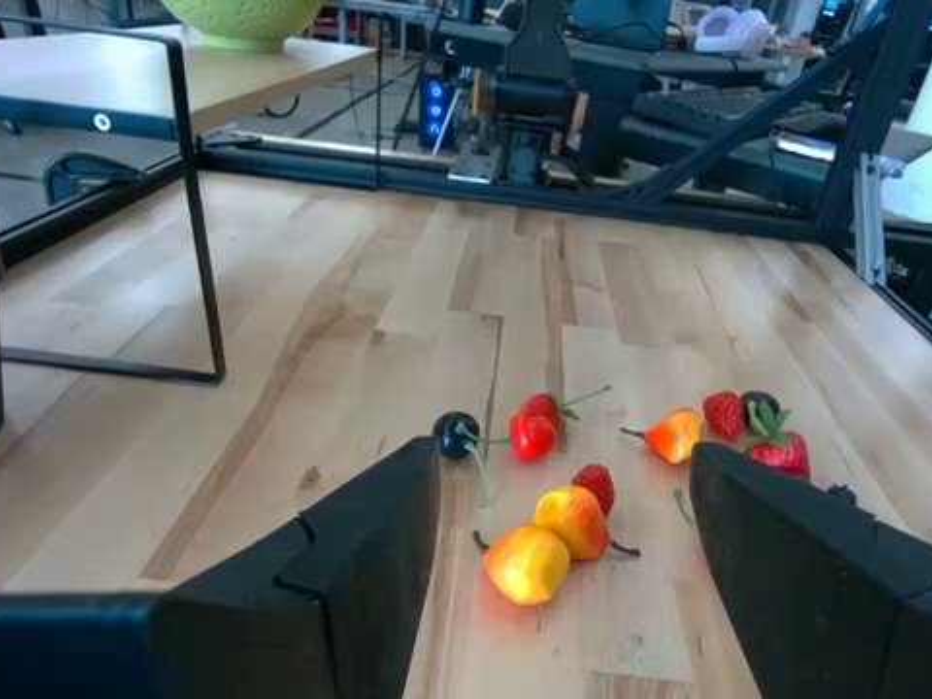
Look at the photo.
the fruit at (562, 515) span across (cm) = 2.3
the fruit at (562, 515) max extent (cm) = 3.8
